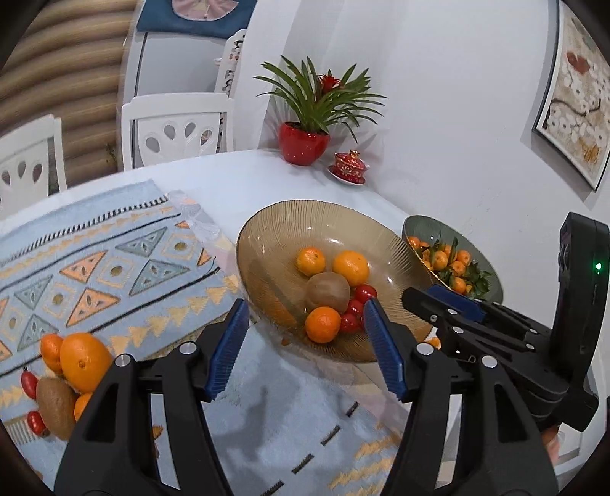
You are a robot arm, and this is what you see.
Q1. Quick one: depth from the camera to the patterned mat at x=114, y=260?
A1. Close to 0.233 m.

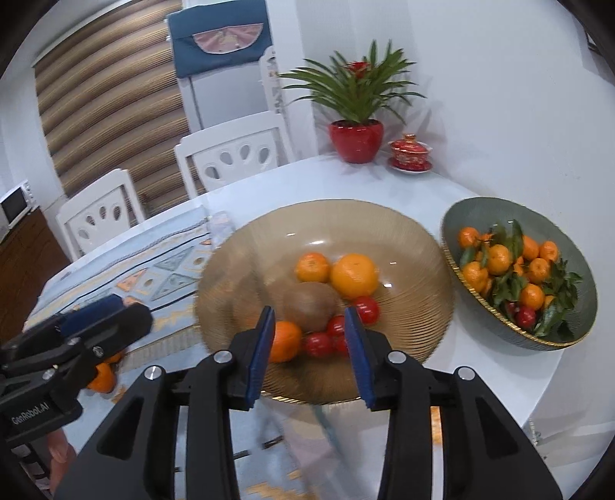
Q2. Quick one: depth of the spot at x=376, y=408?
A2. Close to 0.065 m.

